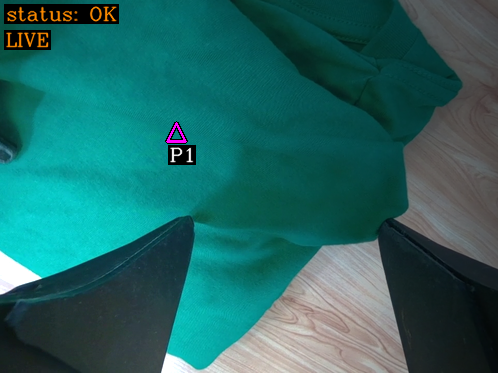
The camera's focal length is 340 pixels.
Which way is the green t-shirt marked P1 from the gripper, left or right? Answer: Left.
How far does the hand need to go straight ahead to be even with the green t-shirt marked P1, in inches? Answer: Around 1.4 in.
